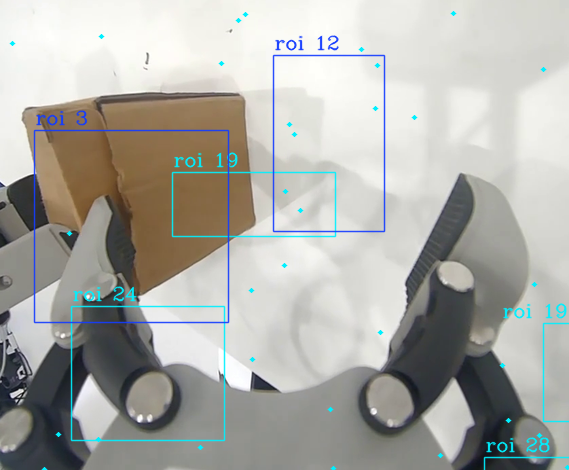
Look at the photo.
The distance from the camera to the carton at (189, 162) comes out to 0.141 meters.
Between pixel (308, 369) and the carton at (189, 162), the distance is 0.156 meters.
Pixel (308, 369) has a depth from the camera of 0.226 meters.
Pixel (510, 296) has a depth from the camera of 0.082 meters.
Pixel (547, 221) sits 0.123 meters from the camera.
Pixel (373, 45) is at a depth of 0.127 meters.
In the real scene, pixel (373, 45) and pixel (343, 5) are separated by 0.022 meters, point to point.
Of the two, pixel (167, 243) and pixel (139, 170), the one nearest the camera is pixel (139, 170).
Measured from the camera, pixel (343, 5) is 0.126 meters away.
